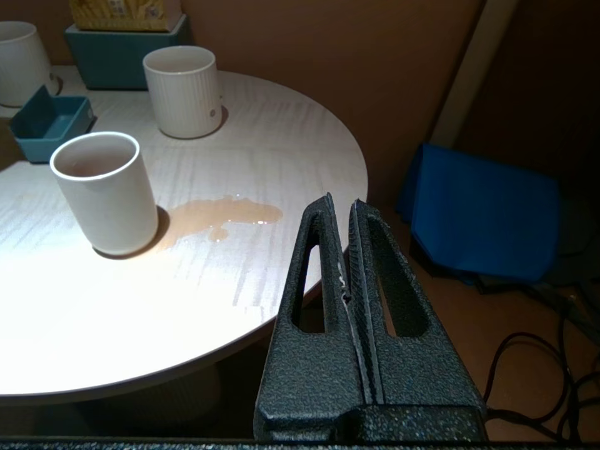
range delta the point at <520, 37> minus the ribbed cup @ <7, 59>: 0.095m
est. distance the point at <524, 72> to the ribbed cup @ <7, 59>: 0.816m
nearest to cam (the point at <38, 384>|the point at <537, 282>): the point at <38, 384>
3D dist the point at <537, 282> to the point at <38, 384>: 0.751m
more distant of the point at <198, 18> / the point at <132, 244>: the point at <198, 18>
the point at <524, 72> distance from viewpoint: 0.690m
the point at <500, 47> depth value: 0.694m
